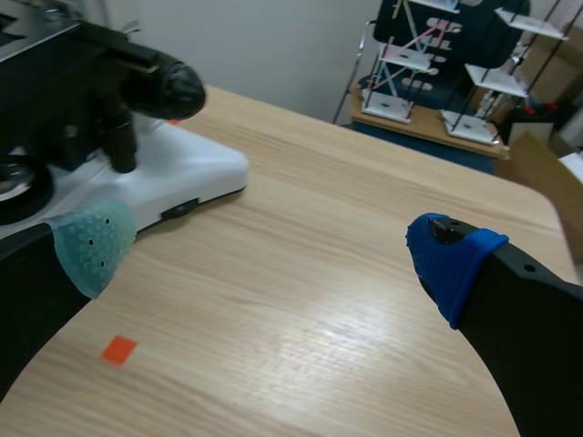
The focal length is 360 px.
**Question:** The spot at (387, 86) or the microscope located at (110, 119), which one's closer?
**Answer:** microscope located at (110, 119)

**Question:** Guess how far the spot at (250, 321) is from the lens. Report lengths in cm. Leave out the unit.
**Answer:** 31.3

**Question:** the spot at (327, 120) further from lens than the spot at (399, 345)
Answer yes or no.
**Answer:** Yes.

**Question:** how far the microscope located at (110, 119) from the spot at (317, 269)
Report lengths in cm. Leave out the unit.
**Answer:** 22.6

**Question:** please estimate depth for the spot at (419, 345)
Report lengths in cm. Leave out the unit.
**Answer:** 33.0

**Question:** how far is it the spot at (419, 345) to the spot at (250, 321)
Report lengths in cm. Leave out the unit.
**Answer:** 15.9

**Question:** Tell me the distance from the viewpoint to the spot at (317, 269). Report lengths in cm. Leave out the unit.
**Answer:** 36.3

